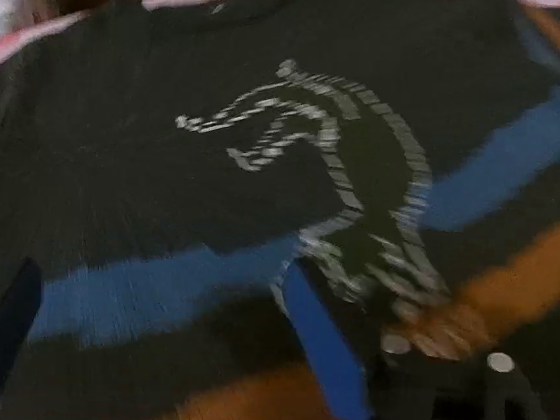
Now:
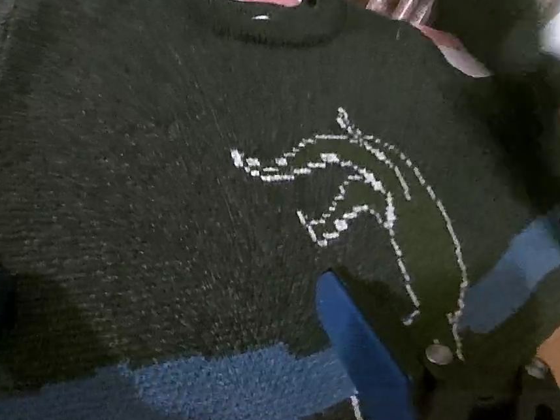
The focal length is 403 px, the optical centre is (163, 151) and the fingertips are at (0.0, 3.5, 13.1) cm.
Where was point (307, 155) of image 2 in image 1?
[246, 105]
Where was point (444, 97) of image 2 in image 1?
[408, 22]
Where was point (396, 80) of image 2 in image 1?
[351, 21]
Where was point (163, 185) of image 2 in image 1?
[131, 154]
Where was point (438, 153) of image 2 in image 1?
[396, 72]
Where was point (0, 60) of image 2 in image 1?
[14, 97]
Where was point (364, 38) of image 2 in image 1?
out of view
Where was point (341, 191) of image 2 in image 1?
[274, 126]
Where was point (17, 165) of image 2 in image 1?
[30, 159]
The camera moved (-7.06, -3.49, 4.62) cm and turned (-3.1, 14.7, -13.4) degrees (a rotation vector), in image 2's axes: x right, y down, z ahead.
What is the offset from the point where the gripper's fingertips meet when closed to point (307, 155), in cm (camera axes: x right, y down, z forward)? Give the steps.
In image 1: (246, 105)
Lens distortion: small
Without the rotation = (246, 105) rotated by (3.1, -14.7, 13.4) degrees = (153, 92)
Disparity in x = 153 − 307 = -154 px
Pixels from centre = 153 − 163 = -10 px
Depth = (focal length × move right − pixels from centre × move ahead) / disparity = (403 × (-7.06) − (-10) × 4.62) / (-154) = (-2845.18 − (-46.2)) / (-154) = -2798.98 / (-154) = 18.2 cm
Right of the camera ≈ 6.8 cm
Down from the camera ≈ 0.2 cm
From the fingertips = (right, down, depth) − fingertips = (6.8, 0.2, 18.2) − (0.0, 3.5, 13.1) = (6.8, -3.3, 5.1) cm
Would the fingertips close on that exact spot? no
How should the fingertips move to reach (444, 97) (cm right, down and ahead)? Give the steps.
In image 1: (408, 22)
Lens distortion: too large to triangulate
Depth ≈ 24.3 cm
Right of the camera ≈ 20.8 cm
Down from the camera ≈ -4.0 cm
From the fingertips = (right, down, depth) − fingertips = (20.8, -4.0, 24.3) − (0.0, 3.5, 13.1) = (20.8, -7.5, 11.2) cm
Would the fingertips close on that exact spot? no
